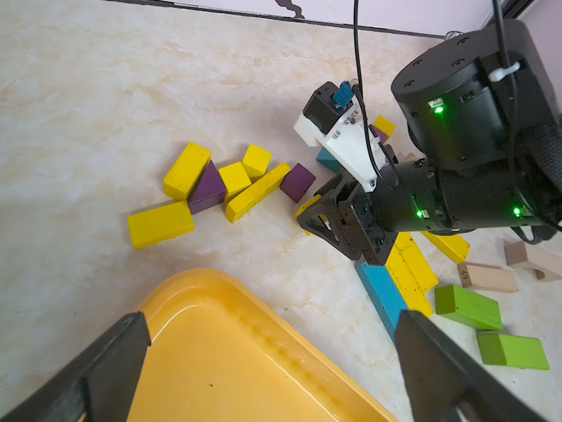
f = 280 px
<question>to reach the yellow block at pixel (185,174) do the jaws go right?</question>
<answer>no</answer>
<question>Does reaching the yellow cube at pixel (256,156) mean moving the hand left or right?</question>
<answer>left</answer>
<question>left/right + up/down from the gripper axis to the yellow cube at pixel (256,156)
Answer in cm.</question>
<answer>left 1.6 centimeters, down 5.0 centimeters</answer>
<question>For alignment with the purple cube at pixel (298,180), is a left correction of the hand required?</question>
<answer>no</answer>
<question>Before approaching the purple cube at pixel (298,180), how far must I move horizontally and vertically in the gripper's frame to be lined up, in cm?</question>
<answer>right 3.5 centimeters, down 7.5 centimeters</answer>
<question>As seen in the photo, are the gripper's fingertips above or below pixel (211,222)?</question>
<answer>below</answer>
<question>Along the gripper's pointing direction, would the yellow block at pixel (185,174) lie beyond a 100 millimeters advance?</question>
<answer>yes</answer>
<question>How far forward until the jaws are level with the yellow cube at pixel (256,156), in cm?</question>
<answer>24.8 centimeters</answer>
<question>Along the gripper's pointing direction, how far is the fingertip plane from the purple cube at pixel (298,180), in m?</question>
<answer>0.236 meters</answer>
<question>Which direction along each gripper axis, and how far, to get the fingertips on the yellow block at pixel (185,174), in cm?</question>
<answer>left 9.2 centimeters, down 5.2 centimeters, forward 20.7 centimeters</answer>
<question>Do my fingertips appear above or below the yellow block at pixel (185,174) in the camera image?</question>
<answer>below</answer>
